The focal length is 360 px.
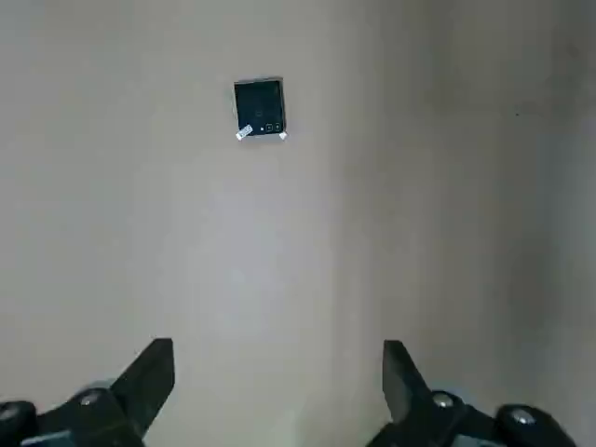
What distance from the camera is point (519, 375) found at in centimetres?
64.5

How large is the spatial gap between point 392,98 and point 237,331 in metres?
0.469

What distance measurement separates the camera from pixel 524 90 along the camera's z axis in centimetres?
56.3

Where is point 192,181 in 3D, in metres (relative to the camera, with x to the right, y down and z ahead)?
(-0.176, -0.078, 0.593)

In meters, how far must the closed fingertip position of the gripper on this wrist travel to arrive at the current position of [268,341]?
0.506

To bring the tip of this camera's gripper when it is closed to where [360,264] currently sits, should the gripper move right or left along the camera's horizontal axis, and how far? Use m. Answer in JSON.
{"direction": "right", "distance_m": 0.112}

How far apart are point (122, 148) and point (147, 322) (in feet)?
0.991

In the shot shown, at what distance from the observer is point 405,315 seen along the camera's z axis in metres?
0.627

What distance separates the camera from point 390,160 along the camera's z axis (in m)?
0.583

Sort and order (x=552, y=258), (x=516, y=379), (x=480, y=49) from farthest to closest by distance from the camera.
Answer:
(x=516, y=379), (x=552, y=258), (x=480, y=49)

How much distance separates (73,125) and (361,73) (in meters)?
0.470

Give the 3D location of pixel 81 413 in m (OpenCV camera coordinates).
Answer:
(-0.055, 0.047, 0.091)

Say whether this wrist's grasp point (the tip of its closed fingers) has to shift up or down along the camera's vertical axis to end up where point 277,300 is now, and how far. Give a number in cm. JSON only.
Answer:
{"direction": "down", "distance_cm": 7.3}

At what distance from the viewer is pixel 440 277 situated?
61.4cm

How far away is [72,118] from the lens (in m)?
0.578

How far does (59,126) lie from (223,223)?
30.8 centimetres

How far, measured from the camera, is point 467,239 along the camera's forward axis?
0.603 meters

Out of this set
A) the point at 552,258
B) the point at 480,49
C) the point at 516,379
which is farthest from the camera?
the point at 516,379

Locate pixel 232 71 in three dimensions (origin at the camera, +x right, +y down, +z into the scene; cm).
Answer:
(-10.5, -24.7, 56.4)

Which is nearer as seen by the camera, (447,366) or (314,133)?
(314,133)

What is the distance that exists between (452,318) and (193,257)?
0.459m

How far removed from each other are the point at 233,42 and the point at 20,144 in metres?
0.387

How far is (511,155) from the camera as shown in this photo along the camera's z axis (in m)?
0.579

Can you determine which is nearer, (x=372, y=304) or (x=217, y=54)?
(x=217, y=54)

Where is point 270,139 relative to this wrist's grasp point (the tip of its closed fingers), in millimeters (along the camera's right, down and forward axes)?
(-38, -194, 424)

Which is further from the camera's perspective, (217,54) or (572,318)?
(572,318)

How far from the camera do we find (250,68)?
0.563m
